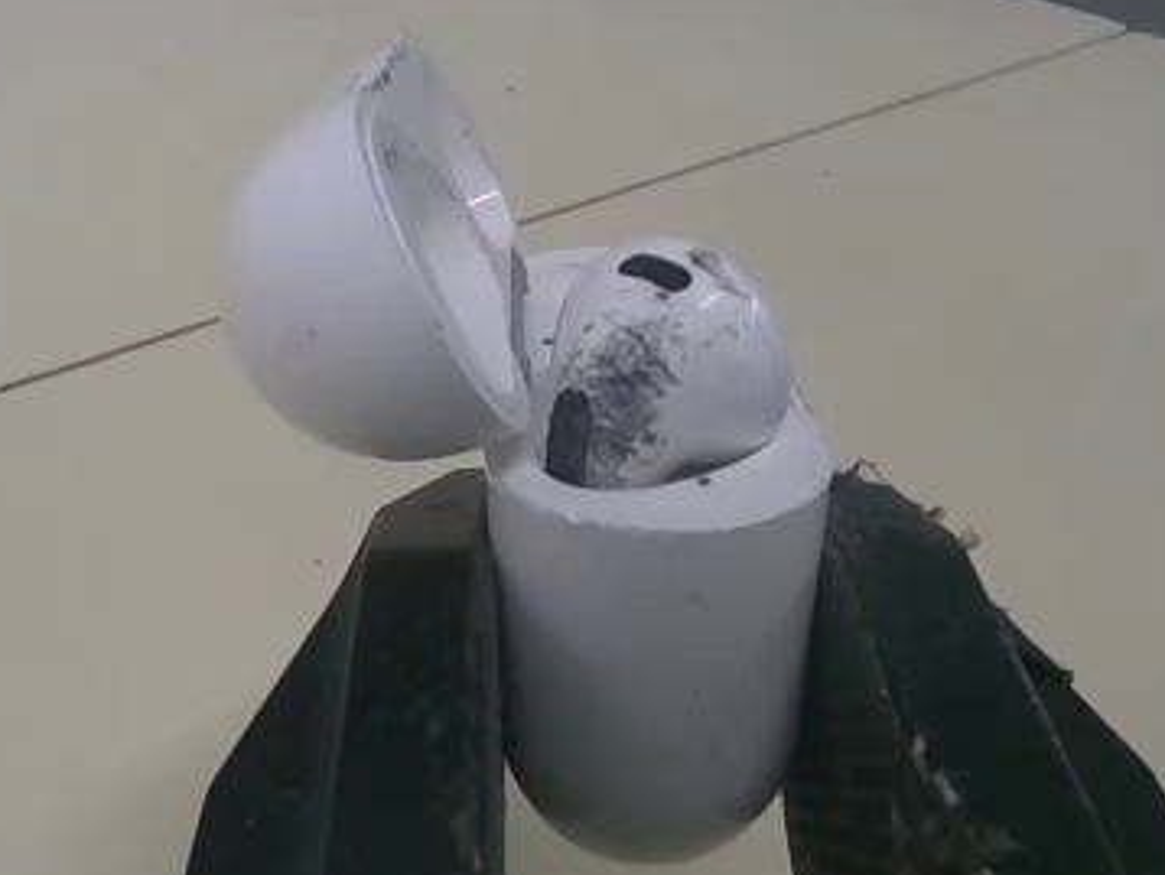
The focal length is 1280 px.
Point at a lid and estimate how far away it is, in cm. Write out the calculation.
Location: (372, 265)
Endpoints: (299, 125), (454, 451)
Apparent span = √((454 - 299)² + (451 - 125)²) = 361 px
True span ≈ 2.0 cm
Distance = focal length · true span / apparent span = 1280 · 2.0 / 361 = 7.1 cm
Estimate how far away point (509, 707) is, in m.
0.078
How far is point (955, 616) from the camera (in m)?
0.070
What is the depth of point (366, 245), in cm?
6.6
